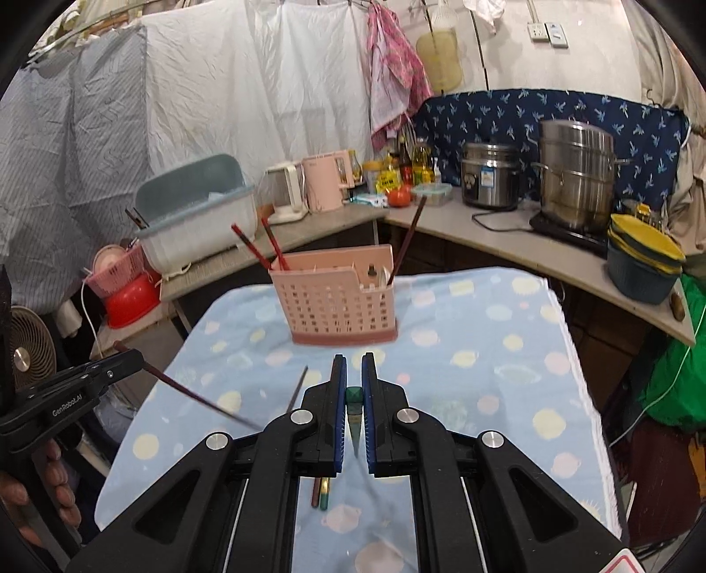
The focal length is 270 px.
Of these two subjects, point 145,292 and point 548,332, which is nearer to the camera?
point 548,332

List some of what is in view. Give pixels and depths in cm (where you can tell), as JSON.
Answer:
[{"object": "dark red chopstick", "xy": [198, 398]}, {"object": "fan", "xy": [31, 348]}, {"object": "loose chopstick", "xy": [296, 392]}, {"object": "rice cooker", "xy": [490, 176], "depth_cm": 84.6}, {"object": "blue spotted cloth", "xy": [486, 353], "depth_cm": 37.5}, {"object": "green chopstick", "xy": [354, 410]}]

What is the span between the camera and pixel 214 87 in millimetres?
701

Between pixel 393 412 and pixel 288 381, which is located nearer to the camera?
pixel 393 412

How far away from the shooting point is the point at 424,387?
0.355 meters

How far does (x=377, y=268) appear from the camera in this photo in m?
0.435

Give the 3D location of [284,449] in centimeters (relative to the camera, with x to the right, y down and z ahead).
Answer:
(-1.8, 4.0, 6.1)

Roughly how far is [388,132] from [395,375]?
1.313 meters

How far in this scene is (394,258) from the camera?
1.168 m

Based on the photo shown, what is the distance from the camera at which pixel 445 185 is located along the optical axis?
3.499 feet

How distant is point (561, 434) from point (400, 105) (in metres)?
1.497

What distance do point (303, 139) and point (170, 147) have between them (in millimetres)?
579

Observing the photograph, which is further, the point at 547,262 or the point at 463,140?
the point at 463,140

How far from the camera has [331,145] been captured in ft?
3.759

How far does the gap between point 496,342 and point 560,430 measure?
181 millimetres

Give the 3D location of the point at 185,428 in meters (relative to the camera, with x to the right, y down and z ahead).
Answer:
(-0.265, 0.206, 0.331)

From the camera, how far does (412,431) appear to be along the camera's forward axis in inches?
2.70

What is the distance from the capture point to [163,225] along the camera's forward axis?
2.012 ft
